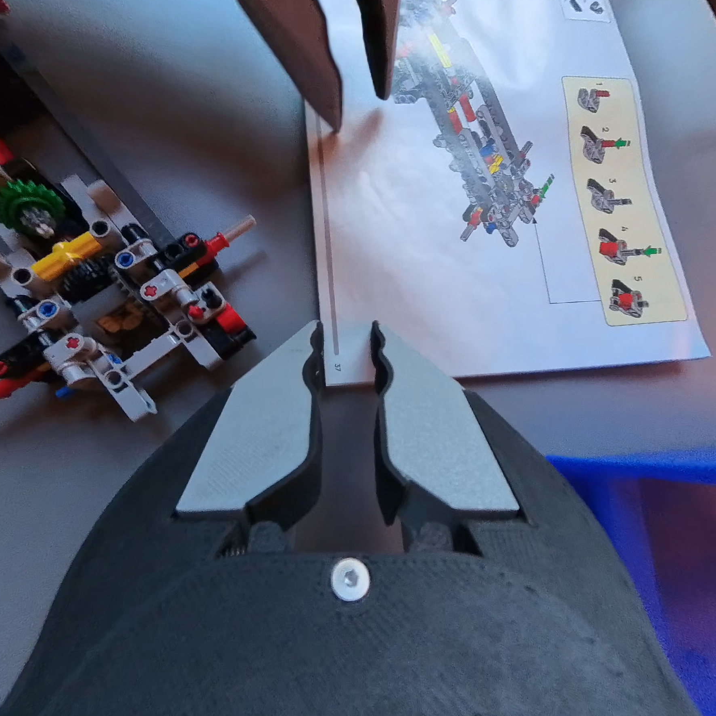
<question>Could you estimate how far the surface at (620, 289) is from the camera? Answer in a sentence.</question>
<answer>Measured from the camera, the surface at (620, 289) is 17.7 centimeters away.</answer>
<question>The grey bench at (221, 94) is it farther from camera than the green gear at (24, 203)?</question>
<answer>Yes</answer>
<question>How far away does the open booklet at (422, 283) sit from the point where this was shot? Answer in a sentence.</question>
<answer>Relative to the camera, the open booklet at (422, 283) sits at a depth of 16.3 centimeters.</answer>
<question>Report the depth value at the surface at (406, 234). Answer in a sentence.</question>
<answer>From where the picture was taken, the surface at (406, 234) is about 16.6 centimeters away.</answer>
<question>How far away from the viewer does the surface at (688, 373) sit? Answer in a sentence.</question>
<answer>The surface at (688, 373) lies at roughly 17.7 centimeters from the camera.</answer>
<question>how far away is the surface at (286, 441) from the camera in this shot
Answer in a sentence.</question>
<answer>The camera sees the surface at (286, 441) at a depth of 7.8 centimeters.</answer>
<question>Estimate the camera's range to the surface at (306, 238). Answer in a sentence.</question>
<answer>From the viewpoint of this photo, the surface at (306, 238) is 16.1 centimeters away.</answer>
